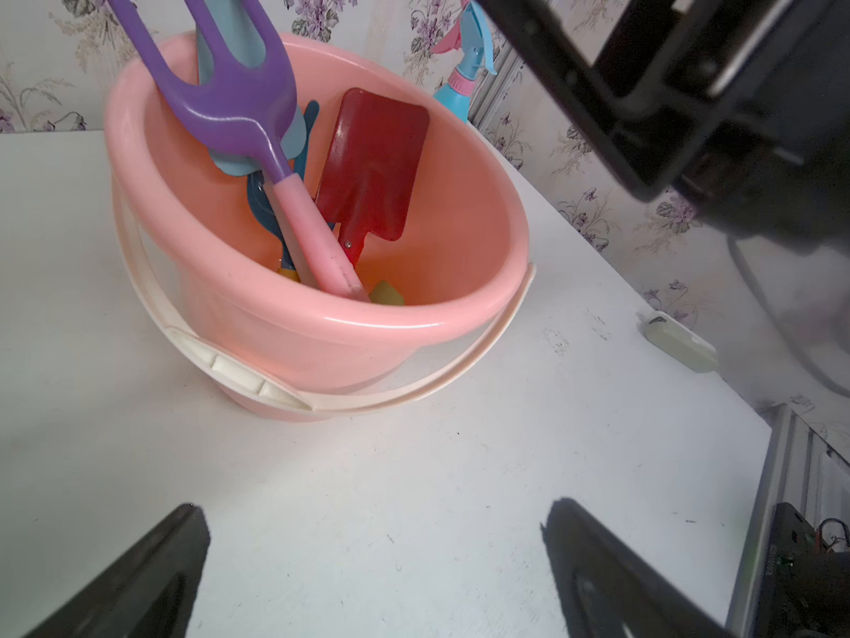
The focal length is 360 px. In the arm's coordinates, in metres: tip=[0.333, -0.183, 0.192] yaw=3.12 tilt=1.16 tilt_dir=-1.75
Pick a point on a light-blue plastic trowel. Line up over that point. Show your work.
Light-blue plastic trowel: at (235, 25)
Spot straight below the gripper: (284, 574)
Offset right in the picture: about -0.083 m
Offset up in the picture: about 0.199 m
Picture right, in the arm's axes = (cos(yaw), sin(yaw)) = (cos(3.12), sin(3.12)) = (-1.000, 0.022)
Picture up, in the arm's axes = (-sin(yaw), cos(yaw)) = (-0.022, -1.000)
Move = offset right * picture right + offset up * picture up = -0.083 * (-1.000, 0.022) + 0.199 * (-0.022, -1.000) = (0.079, -0.201) m
New position = tip + move = (0.333, -0.183) + (0.079, -0.201) = (0.412, -0.384) m
Length of the move = sqrt(0.079^2 + (-0.201)^2) = 0.216 m
Already lined up (within 0.02 m)? 0.216 >= 0.02, so no
